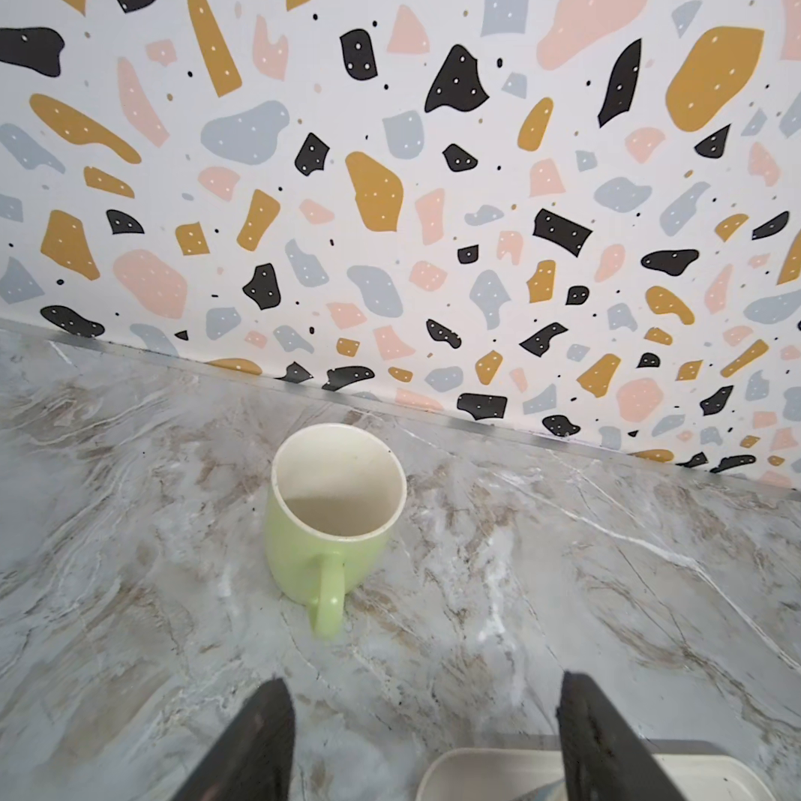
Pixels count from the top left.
(1) Would you say the mug located at (337,478) sits to the left of the gripper? Format: JSON
Solution: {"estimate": true}
(2) If the fingertips moved straight toward the tray located at (472,781) and could travel 140 millimeters, would they reach it? Format: JSON
Solution: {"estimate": false}
(3) Take the mug located at (337,478) as the reference point: in the frame, is the tray located at (472,781) up or down from it? Format: JSON
Solution: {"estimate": "down"}
